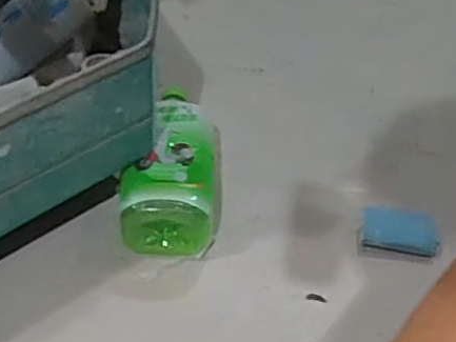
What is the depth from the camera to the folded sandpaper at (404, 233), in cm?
69.3
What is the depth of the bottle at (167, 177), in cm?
68.5
